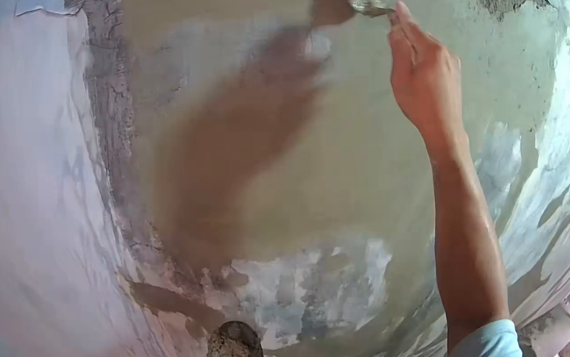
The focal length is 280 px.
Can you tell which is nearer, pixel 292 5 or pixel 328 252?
pixel 292 5

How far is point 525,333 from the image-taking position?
3.800 ft

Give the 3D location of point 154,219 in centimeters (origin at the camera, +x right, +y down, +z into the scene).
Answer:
(-24.5, 7.3, 47.0)

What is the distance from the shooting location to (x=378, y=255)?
58.7 centimetres

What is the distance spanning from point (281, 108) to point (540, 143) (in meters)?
0.663

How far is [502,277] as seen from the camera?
0.234 m

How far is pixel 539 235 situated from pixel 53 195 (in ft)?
4.820

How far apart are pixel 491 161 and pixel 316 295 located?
525 millimetres

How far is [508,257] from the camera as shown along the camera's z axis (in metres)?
0.690

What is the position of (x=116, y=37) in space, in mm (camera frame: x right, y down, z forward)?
(-239, -203, 300)

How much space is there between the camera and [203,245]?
0.514 metres

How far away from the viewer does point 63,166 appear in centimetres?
38.6

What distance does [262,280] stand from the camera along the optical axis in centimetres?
58.3

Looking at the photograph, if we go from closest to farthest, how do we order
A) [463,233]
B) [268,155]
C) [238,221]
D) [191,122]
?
[463,233]
[191,122]
[268,155]
[238,221]

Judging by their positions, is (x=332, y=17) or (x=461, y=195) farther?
(x=332, y=17)

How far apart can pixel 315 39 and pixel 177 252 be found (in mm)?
462

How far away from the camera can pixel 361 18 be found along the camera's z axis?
335mm

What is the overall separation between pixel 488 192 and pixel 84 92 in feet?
2.763

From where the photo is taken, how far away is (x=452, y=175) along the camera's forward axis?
249mm

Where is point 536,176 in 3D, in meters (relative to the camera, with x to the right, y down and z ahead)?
(0.704, -0.020, 0.531)

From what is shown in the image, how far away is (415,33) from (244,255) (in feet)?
1.586

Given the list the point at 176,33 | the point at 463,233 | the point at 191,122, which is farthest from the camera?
the point at 191,122

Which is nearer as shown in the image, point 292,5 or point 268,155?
point 292,5
